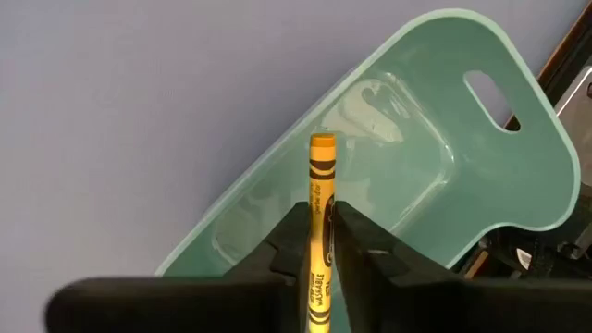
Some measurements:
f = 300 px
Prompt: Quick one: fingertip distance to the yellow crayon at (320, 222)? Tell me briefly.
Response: The distance from the fingertips to the yellow crayon at (320, 222) is 0.4 inches.

